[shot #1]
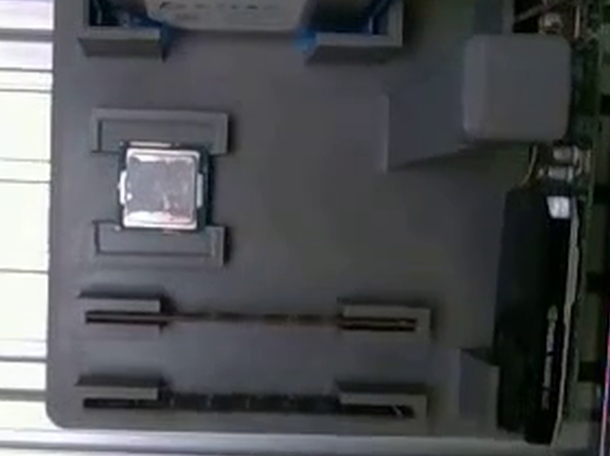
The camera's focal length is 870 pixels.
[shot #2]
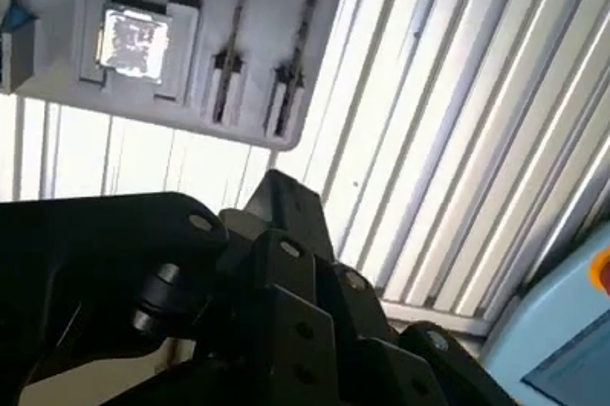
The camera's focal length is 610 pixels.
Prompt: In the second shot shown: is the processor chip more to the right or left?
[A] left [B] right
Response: [A]

